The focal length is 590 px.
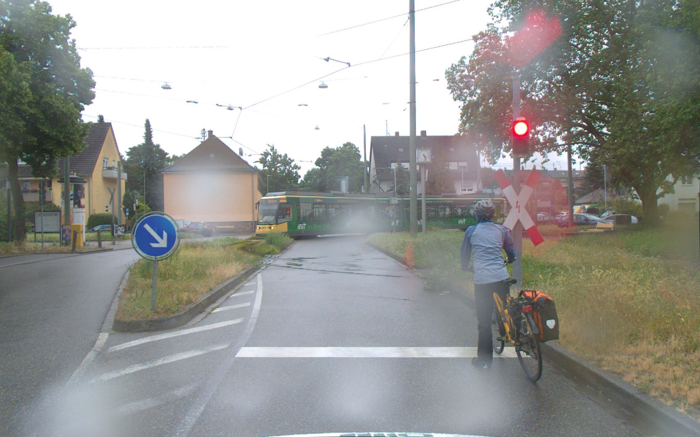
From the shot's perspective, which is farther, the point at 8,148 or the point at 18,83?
the point at 8,148

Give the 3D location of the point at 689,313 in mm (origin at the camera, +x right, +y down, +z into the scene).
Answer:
(3675, 1030, 6487)

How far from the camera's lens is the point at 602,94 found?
121ft

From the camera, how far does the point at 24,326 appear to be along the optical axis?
8051 mm

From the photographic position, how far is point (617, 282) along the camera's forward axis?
349 inches

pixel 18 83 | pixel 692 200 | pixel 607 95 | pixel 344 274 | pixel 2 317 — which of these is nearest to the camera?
pixel 2 317

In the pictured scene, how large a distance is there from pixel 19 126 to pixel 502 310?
2568 cm

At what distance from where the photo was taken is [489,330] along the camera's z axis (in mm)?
5974

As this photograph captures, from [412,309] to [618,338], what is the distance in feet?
11.9

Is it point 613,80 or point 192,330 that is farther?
point 613,80

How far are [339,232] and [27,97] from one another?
2601 centimetres

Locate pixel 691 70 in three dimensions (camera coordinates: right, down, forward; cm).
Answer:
(1219, -499, 2136)

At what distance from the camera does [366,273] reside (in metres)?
15.7

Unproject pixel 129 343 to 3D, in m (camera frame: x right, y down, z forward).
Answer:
(-3.17, 1.72, 8.26)

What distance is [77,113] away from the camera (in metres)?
27.4

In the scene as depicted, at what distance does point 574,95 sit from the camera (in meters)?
34.1

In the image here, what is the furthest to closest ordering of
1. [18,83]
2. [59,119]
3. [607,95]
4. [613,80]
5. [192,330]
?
[607,95] > [613,80] > [59,119] > [18,83] > [192,330]

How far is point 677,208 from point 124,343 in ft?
260

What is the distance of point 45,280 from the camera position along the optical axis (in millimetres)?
8010

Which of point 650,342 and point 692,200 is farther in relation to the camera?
point 692,200

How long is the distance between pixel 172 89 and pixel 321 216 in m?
14.0

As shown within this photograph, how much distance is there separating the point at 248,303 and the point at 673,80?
17.9m

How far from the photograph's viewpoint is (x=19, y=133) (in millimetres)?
26029
